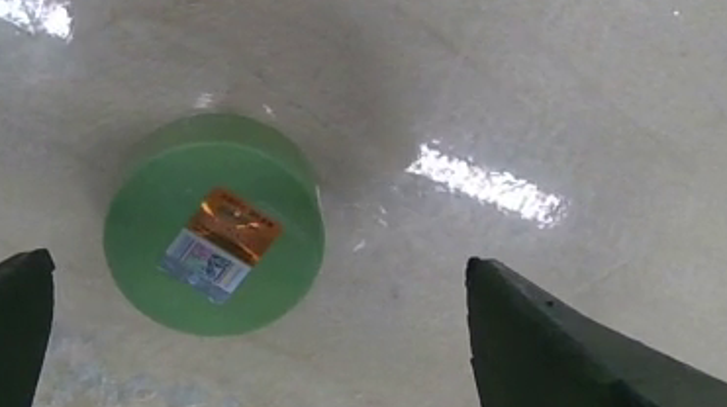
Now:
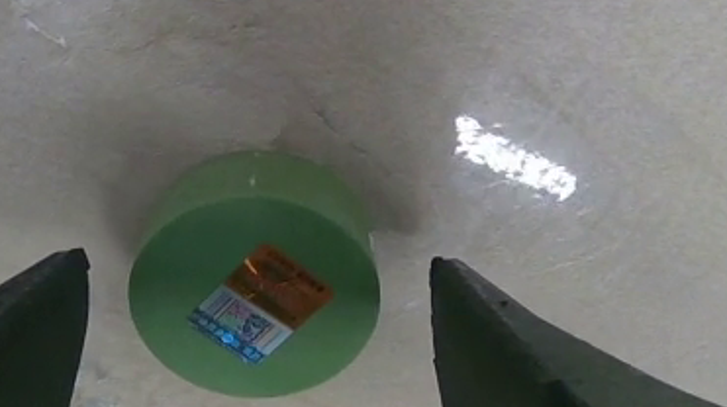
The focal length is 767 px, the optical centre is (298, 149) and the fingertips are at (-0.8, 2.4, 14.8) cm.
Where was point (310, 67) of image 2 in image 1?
[246, 35]
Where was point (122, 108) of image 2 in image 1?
[86, 85]
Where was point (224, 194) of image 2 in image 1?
[180, 146]
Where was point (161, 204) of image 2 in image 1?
[126, 165]
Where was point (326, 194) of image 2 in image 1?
[269, 143]
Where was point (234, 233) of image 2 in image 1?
[190, 180]
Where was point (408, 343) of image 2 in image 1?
[362, 284]
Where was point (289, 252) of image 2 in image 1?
[240, 193]
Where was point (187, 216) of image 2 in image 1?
[149, 168]
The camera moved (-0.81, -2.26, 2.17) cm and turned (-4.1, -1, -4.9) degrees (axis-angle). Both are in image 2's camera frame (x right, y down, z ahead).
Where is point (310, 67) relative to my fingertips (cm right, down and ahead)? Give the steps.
Match in image 1: (246, 35)
Lens distortion: small
With the camera's turn undone = (246, 35) rotated by (4.1, 1, 4.9) degrees = (271, -25)
Parallax in y = -25 − 67 = -92 px
Pixels from centre = -25 − 149 = -174 px
Depth = (focal length × move down − pixels from centre × move ahead) / parallax = (767 × (-2.26) − (-174) × 2.17) / (-92) = (-1733.42 − (-377.58)) / (-92) = -1355.84 / (-92) = 14.7 cm
Right of the camera = (x − centre x) × depth / focal length = (310 − 298) × 14.7 / 767 = 0.2 cm
Down from the camera = (y − centre y) × depth / focal length = (67 − 149) × 14.7 / 767 = -1.6 cm
Offset = (right, down, depth) − fingertips = (0.2, -1.6, 14.7) − (-0.8, 2.4, 14.8) = (1.0, -4.0, -0.1) cm
Between the fingers? no
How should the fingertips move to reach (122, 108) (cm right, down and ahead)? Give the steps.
Match in image 1: (86, 85)
Lens distortion: small
With the camera's turn undone = (86, 85) rotated by (4.1, 1, 4.9) degrees = (107, 12)
Parallax in y = 12 − 108 = -96 px
Pixels from centre = 12 − 149 = -137 px
Depth = (focal length × move down − pixels from centre × move ahead) / parallax = (767 × (-2.26) − (-137) × 2.17) / (-96) = (-1733.42 − (-297.29)) / (-96) = -1436.13 / (-96) = 15.0 cm
Right of the camera = (x − centre x) × depth / focal length = (122 − 298) × 15.0 / 767 = -3.4 cm
Down from the camera = (y − centre y) × depth / focal length = (108 − 149) × 15.0 / 767 = -0.8 cm
Offset = (right, down, depth) − fingertips = (-3.4, -0.8, 15.0) − (-0.8, 2.4, 14.8) = (-2.6, -3.2, 0.2) cm
Between the fingers? no
